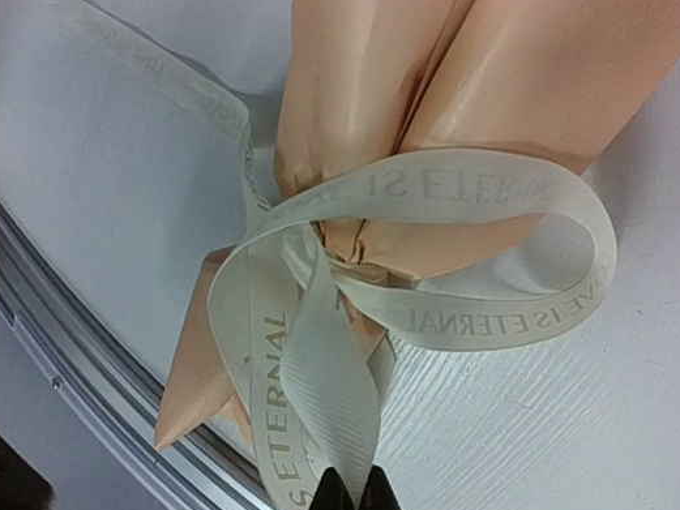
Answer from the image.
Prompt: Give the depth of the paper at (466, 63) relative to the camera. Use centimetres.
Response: ~12.1 cm.

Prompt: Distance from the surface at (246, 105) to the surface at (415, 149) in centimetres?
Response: ~13.9 cm.

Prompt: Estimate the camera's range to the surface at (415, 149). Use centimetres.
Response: ~13.7 cm.

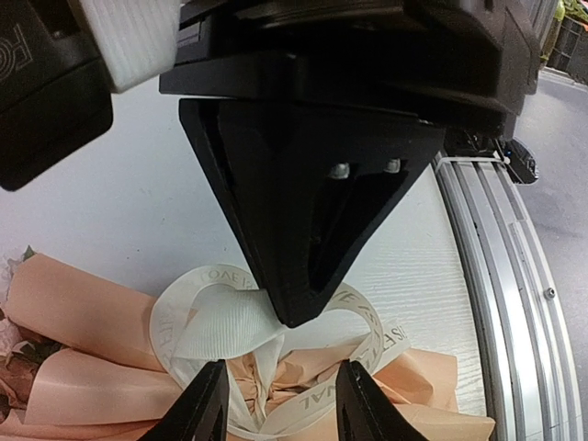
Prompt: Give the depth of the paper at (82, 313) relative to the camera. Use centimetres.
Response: ~16.6 cm.

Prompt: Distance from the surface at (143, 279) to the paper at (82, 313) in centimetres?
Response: ~10.1 cm.

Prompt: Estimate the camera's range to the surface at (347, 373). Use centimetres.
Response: ~8.3 cm.

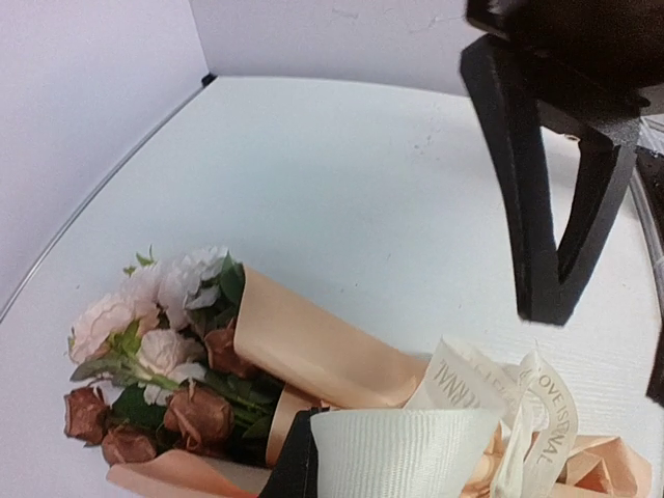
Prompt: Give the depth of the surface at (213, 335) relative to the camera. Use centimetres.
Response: ~19.8 cm.

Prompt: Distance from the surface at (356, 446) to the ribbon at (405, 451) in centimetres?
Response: ~1.0 cm.

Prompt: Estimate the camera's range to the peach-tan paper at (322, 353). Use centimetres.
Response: ~17.6 cm.

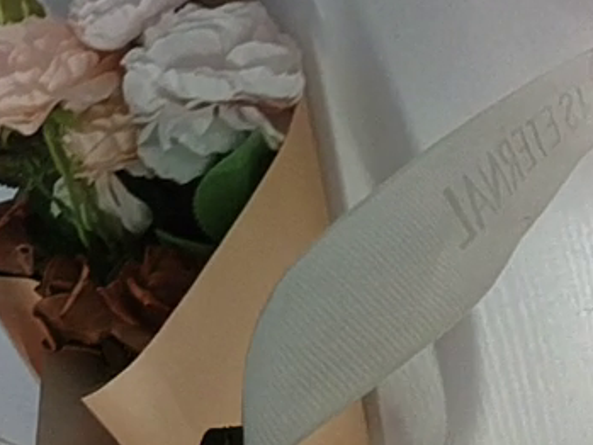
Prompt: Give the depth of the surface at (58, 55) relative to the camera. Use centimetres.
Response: ~19.9 cm.

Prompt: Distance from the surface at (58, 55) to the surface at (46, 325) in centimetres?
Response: ~11.3 cm.

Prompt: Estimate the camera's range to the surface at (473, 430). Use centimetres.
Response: ~24.1 cm.

